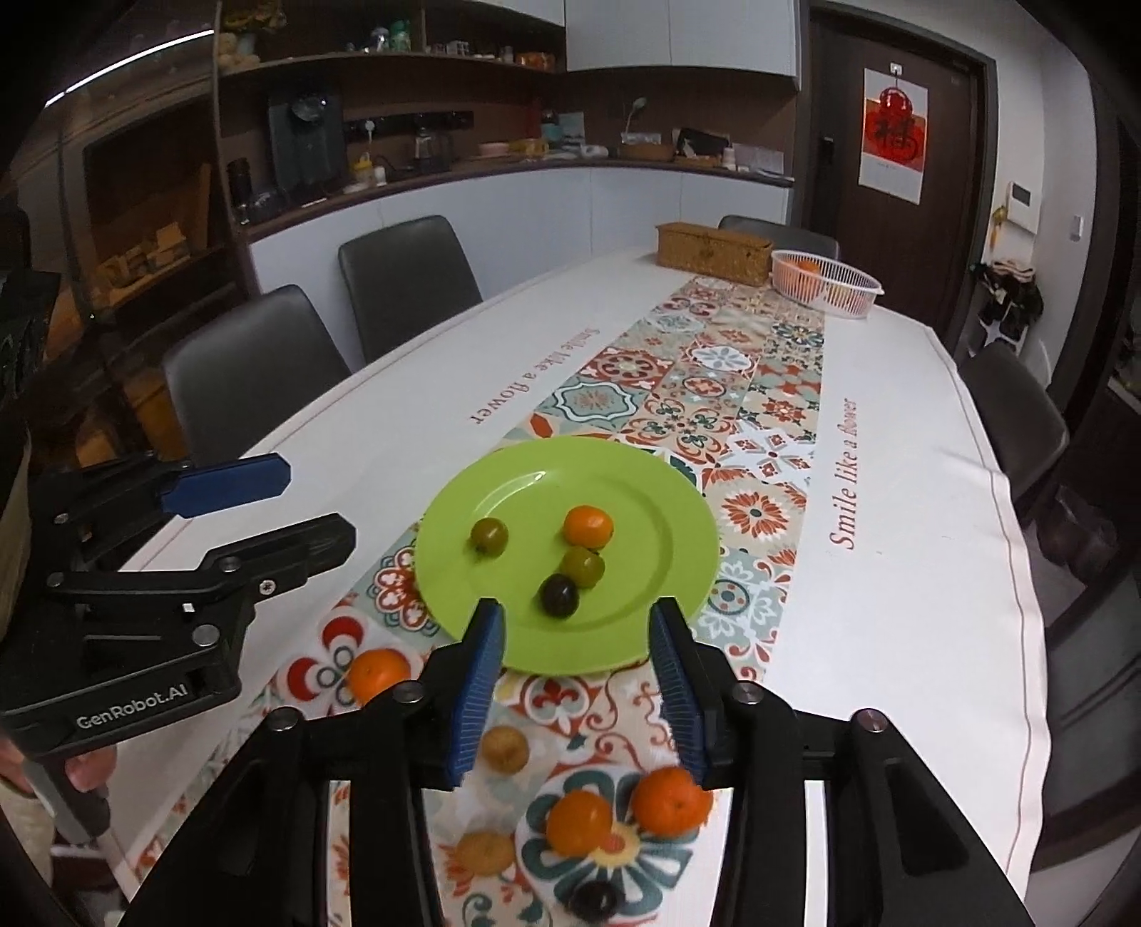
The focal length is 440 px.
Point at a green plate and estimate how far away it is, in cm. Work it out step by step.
Pixel: (659, 552)
Endpoints: (415, 574), (718, 537)
Size in the image = √((718 − 415)² + (574 − 537)²) = 305 px
Actual size ≈ 21.7 cm
Distance from the camera = focal length × actual size / size in the image = 440 × 21.7 / 305 = 31.3 cm
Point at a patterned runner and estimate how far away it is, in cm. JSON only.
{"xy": [711, 384], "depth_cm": 50.7}
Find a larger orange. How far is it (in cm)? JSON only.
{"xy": [667, 803], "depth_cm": 17.0}
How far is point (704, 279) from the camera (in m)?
0.860
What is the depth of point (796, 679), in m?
0.243
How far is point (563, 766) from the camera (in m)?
0.214
